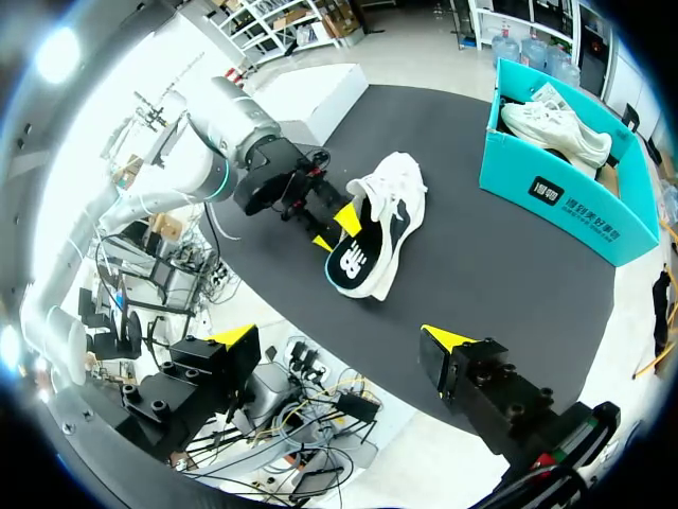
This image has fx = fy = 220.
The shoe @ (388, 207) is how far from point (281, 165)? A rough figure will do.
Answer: 7 inches
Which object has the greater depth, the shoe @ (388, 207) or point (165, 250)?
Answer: point (165, 250)
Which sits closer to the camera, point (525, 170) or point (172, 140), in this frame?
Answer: point (525, 170)
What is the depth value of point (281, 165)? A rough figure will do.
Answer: 11 inches
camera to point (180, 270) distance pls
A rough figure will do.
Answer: 60 inches
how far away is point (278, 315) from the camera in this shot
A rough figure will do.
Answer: 54 inches
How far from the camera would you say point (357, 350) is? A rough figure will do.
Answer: 15 inches
